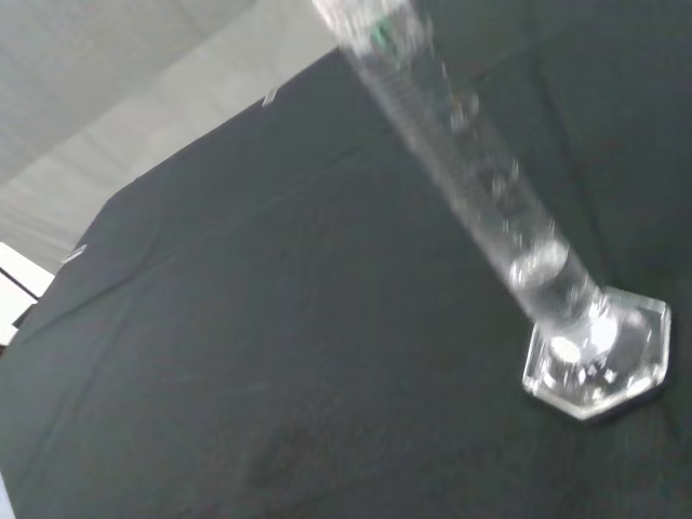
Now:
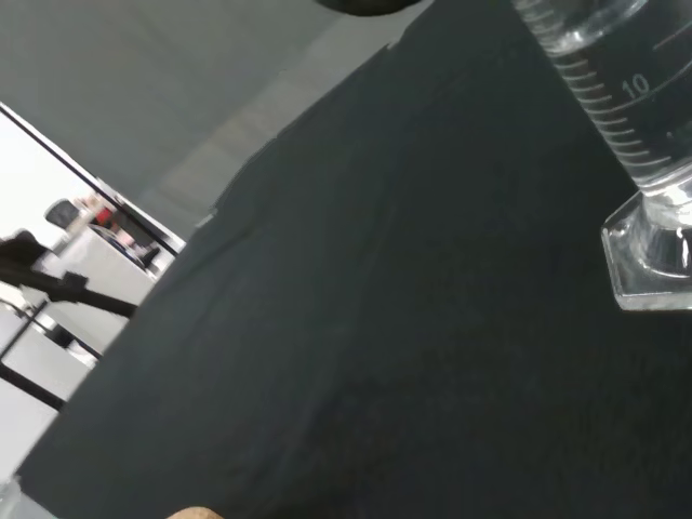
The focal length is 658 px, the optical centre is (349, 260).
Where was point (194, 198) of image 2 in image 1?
[28, 215]
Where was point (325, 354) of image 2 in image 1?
[244, 414]
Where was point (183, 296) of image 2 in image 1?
[61, 342]
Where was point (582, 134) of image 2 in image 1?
[449, 241]
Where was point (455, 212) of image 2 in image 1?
[351, 293]
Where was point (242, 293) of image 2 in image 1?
[138, 346]
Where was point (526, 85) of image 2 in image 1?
[400, 184]
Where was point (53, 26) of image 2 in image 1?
out of view
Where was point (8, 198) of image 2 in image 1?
out of view
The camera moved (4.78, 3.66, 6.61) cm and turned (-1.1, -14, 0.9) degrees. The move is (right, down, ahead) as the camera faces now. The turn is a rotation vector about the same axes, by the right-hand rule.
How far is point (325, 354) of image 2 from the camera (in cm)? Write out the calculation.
Same point in image 1: (244, 414)
Lens distortion: small
With the camera's turn undone = (244, 414) rotated by (1.1, 14, -0.9) degrees = (408, 400)
Disparity in x = 408 - 325 = 83 px
Pixels from centre = 408 - 349 = 59 px
Depth = (focal length * move right - pixels from centre * move ahead) / disparity = (658 * 4.78 - 59 * 6.61) / 83 = (3145.24 - 389.99) / 83 = 2755.25 / 83 = 33.2 cm
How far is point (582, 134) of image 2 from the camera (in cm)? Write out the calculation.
Same point in image 1: (449, 241)
Lens distortion: small
With the camera's turn undone = (449, 241) rotated by (1.1, 14, -0.9) degrees = (623, 223)
Disparity in y = 223 - 134 = 89 px
Pixels from centre = 223 - 260 = -37 px
Depth = (focal length * move down - pixels from centre * move ahead) / disparity = (658 * 3.66 - (-37) * 6.61) / 89 = (2408.28 - (-244.57)) / 89 = 2652.85 / 89 = 29.8 cm
